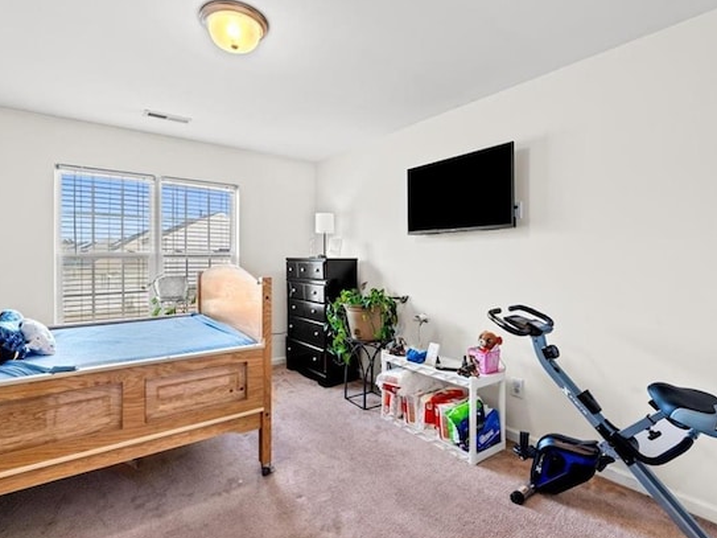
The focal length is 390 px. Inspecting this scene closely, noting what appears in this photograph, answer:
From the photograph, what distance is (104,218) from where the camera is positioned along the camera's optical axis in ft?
11.5

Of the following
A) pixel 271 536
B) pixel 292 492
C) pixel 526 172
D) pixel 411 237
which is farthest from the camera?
pixel 411 237

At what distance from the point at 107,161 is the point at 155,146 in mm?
441

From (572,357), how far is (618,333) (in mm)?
295

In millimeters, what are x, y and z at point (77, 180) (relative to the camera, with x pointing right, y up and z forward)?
(-2450, 771, 3350)

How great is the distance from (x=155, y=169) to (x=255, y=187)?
39.8 inches

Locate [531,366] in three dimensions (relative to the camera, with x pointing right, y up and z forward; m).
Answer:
(1.13, -0.64, 2.58)

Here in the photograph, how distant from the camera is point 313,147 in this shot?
4.09 meters

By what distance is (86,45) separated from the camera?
2098 mm

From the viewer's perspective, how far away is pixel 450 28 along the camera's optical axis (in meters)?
1.97

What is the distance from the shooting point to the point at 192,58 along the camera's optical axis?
7.38 ft

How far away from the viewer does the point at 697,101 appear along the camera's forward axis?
1908 mm

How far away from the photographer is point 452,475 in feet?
7.41

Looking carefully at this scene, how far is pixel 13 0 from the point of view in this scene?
5.67 feet

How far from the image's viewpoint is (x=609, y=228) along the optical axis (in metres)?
2.21

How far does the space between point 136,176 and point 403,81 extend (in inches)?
103

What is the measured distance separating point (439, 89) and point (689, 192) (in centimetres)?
156

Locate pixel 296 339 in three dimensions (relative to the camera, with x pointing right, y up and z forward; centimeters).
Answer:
(-67, -75, 418)

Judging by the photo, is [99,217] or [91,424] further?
[99,217]

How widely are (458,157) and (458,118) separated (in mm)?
366

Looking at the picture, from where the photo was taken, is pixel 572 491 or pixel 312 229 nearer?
pixel 572 491

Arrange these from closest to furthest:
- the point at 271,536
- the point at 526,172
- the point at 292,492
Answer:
1. the point at 271,536
2. the point at 292,492
3. the point at 526,172
